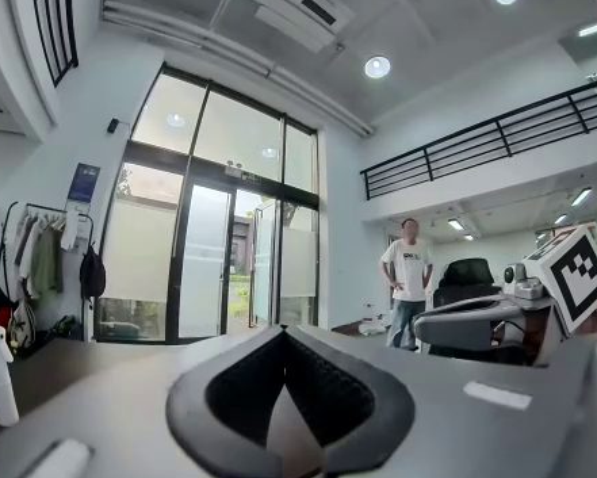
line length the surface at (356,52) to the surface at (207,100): 324 cm
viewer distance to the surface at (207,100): 288 cm
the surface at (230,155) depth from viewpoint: 307 cm
